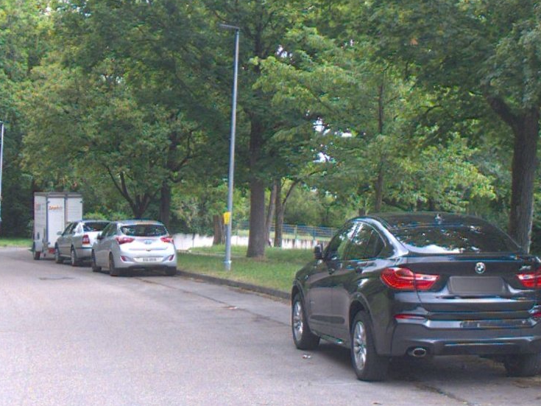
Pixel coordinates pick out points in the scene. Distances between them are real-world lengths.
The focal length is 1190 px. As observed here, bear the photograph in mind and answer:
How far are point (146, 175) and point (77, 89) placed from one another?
3.72 m

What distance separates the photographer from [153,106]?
36.0 meters

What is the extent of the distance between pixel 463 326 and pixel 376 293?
0.90 metres

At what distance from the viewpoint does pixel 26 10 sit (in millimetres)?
65612

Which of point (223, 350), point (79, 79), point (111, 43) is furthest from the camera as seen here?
point (79, 79)

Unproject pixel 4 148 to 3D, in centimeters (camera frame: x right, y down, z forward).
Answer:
(-1568, -305, 6920)

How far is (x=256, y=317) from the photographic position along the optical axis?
19.8m

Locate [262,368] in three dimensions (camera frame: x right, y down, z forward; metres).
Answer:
(-0.09, 1.70, 12.85)

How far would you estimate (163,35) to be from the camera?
118 ft

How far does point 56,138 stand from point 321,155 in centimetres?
1991

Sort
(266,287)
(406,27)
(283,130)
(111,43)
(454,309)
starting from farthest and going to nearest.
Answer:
(111,43), (283,130), (266,287), (406,27), (454,309)

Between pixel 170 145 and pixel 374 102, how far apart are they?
21771 mm

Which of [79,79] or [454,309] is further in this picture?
[79,79]

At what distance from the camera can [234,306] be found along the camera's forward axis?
22.3m

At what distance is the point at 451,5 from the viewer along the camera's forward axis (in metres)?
15.8

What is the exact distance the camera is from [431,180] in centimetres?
2497

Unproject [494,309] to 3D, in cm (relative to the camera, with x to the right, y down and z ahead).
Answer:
(214, 96, 1147)

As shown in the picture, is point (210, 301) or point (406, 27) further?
point (210, 301)

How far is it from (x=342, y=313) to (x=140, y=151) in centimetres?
2878

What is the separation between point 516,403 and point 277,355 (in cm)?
411

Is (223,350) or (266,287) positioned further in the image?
(266,287)

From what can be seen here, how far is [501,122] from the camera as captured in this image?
68.5 feet

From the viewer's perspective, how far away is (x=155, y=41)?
1450 inches
